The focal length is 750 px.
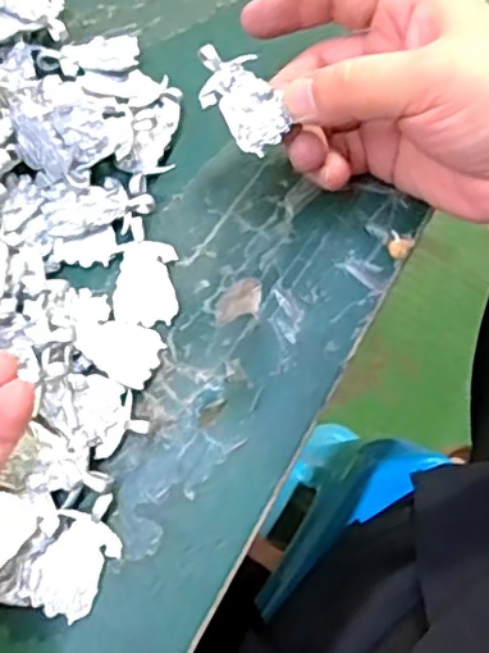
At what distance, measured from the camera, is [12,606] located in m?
0.267

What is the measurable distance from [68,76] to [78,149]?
4.1 cm

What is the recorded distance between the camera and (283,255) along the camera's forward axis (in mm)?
300

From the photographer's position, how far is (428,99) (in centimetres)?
23.5

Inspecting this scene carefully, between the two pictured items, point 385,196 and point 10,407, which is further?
point 385,196

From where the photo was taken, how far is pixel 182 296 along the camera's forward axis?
0.297m

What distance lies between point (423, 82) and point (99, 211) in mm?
136

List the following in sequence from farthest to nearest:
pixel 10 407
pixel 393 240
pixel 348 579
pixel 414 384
pixel 414 384, pixel 348 579, pixel 393 240, pixel 10 407

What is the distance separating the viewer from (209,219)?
306 millimetres

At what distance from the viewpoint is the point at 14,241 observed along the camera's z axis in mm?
298

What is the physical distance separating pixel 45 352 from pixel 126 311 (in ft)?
0.115

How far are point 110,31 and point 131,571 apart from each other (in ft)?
0.751

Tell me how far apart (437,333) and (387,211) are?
2.472 feet

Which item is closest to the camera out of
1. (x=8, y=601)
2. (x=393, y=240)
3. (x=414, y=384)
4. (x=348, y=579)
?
(x=8, y=601)

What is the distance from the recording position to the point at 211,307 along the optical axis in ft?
0.967

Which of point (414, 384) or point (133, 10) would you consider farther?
point (414, 384)

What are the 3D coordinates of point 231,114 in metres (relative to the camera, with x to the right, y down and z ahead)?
(-0.005, -0.076, 0.265)

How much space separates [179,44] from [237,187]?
76 mm

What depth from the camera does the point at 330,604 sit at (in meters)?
0.325

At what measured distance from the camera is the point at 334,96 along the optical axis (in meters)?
0.249

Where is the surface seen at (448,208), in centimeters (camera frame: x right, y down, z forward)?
(7.6, -4.4, 27.6)

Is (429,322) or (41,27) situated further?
(429,322)

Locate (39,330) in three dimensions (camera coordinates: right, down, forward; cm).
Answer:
(-7.6, 0.1, 27.8)
